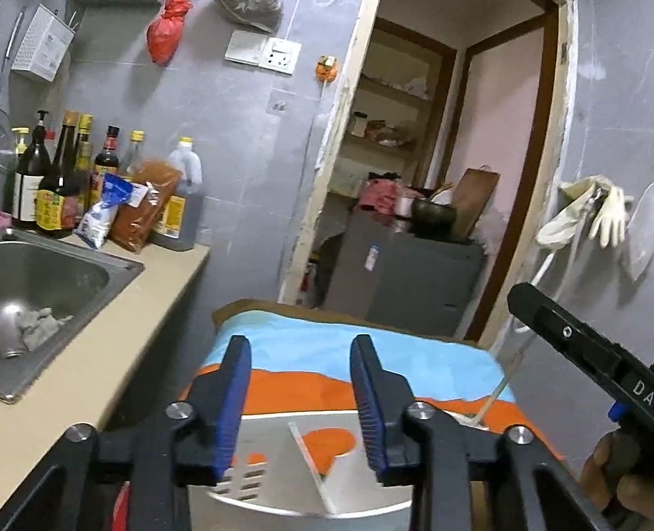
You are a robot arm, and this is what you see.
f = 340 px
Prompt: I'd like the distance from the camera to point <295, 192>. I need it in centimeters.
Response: It's 82.7 cm away.

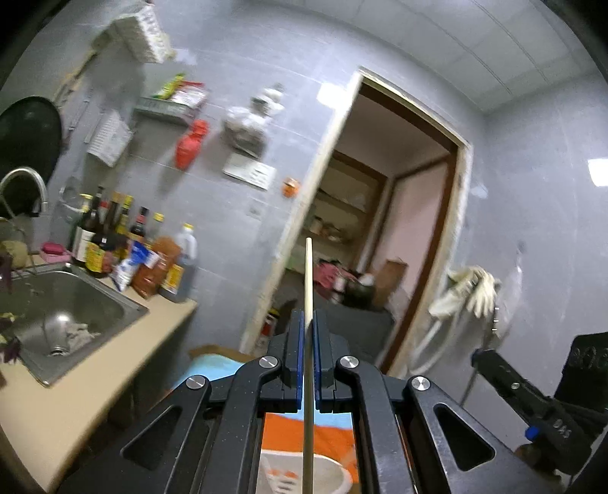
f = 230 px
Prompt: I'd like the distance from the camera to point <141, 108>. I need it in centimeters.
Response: It's 57.4 cm away.

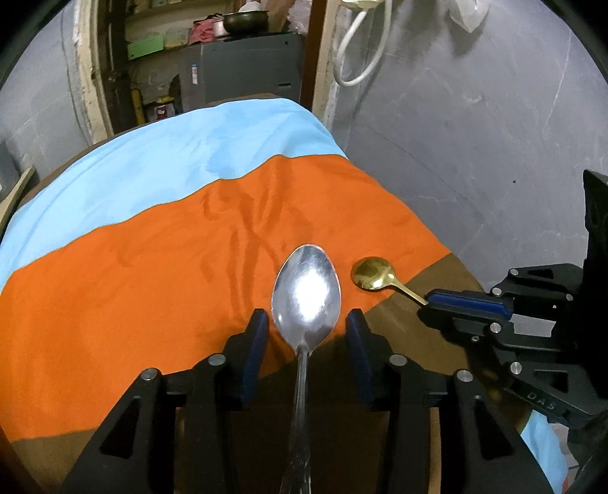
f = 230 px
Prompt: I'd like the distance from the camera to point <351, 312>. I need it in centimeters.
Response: It's 11.5 cm away.

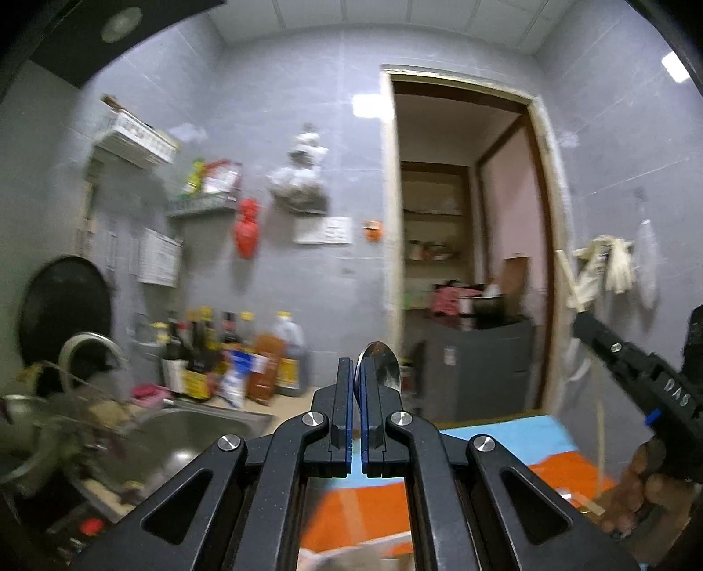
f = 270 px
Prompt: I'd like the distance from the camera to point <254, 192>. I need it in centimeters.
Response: It's 83.7 cm away.

